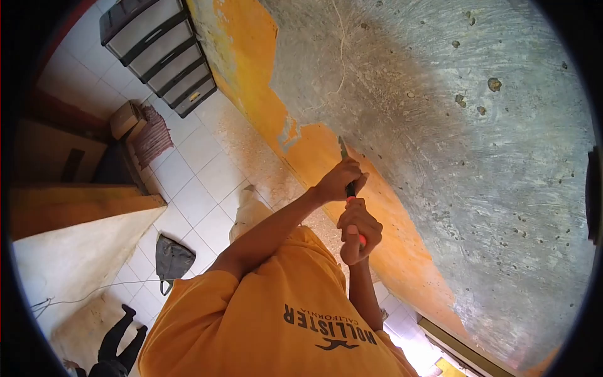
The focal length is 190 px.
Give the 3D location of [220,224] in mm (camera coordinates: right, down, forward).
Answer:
(-669, 224, 1395)

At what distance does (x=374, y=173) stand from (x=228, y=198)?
3.883 ft

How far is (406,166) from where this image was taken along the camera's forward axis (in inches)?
14.79

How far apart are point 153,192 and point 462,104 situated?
183.6cm

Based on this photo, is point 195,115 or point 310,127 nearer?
point 310,127

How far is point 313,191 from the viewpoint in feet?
1.519

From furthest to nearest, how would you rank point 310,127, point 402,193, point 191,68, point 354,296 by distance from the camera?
point 191,68, point 310,127, point 402,193, point 354,296

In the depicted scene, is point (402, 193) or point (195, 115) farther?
point (195, 115)

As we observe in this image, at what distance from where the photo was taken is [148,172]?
1220mm

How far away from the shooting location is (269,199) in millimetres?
1463

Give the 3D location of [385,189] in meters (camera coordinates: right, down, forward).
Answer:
(0.230, -0.018, 0.530)

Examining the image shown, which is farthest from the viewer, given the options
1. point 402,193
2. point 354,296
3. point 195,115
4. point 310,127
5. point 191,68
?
point 195,115

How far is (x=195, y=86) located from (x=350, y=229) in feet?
4.700

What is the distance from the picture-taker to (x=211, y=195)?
4.510ft

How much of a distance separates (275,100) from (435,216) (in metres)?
0.680

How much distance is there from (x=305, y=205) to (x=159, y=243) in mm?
1539

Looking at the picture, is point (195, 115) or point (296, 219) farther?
point (195, 115)

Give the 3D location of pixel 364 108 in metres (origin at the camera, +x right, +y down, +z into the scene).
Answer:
(0.120, -0.178, 0.355)

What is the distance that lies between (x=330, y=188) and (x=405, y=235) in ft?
1.255

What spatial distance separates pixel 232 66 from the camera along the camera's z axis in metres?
0.749

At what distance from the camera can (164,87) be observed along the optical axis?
2.771ft

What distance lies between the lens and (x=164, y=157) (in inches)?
49.53

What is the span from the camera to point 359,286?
14.05 inches
